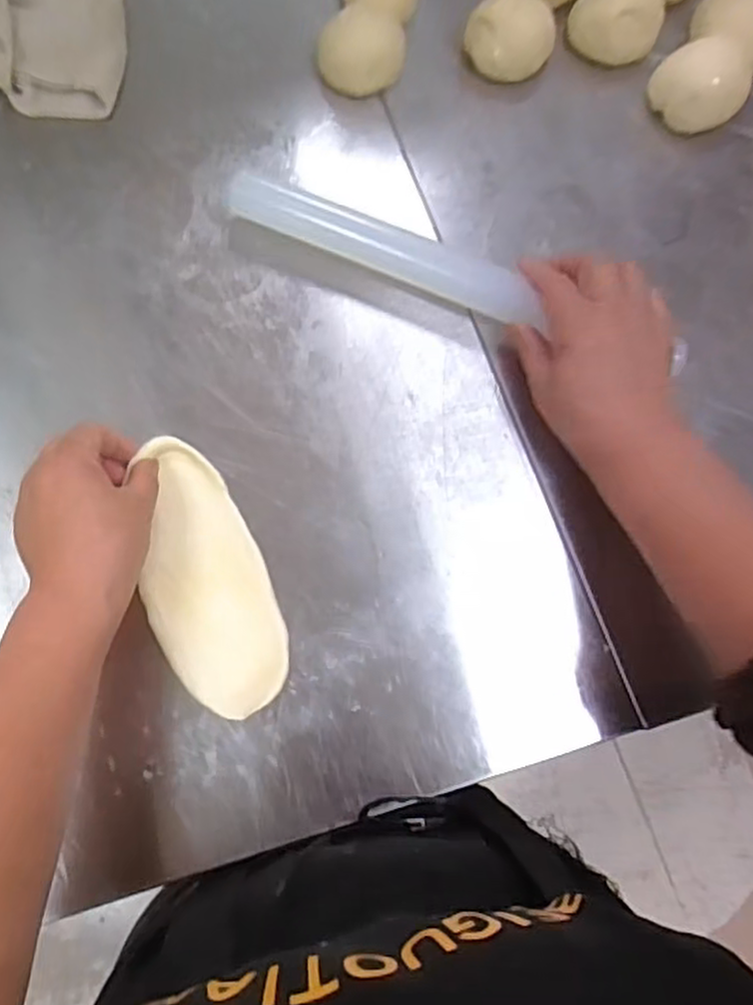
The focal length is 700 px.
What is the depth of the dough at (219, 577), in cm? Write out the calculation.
Opposite edges: (153, 437), (246, 719)
Physical span ≈ 17.7 cm
Span in pixels = sqrt((246 - 153)^2 + (719 - 437)^2) = 297 px
Distance from the camera = focal length * physical span / span in pixels = 700 * 17.7 / 297 = 41.7 cm
